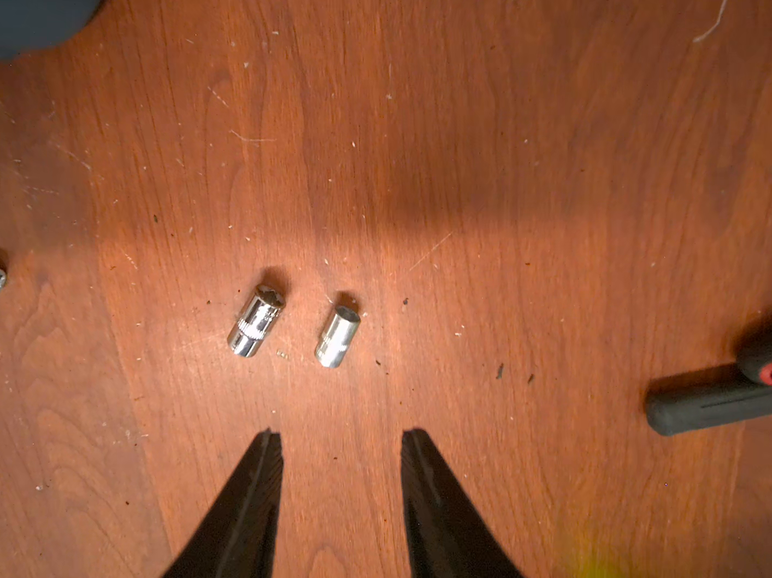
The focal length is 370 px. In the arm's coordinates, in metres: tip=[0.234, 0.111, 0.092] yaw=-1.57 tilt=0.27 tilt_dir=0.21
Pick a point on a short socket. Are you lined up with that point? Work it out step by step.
Short socket: pixel (345, 320)
Where the gripper would land: (360, 329)
Error right in the picture ≈ -0.007 m
Error up in the picture ≈ 0.005 m
Picture right, in the arm's axes = (cos(yaw), sin(yaw)) = (cos(-1.57), sin(-1.57)) = (0.001, -1.000)
Picture up, in the arm's axes = (-sin(yaw), cos(yaw)) = (1.000, 0.001)
Move = error right × picture right + error up × picture up = -0.007 × (0.001, -1.000) + 0.005 × (1.000, 0.001) = (0.005, 0.007) m
Goal = tip + move = (0.234, 0.111) + (0.005, 0.007) = (0.239, 0.118) m
Distance to move = √(0.005² + 0.007²) = 0.009 m
Lined up (within 0.02 m)? 0.009 < 0.02, so yes
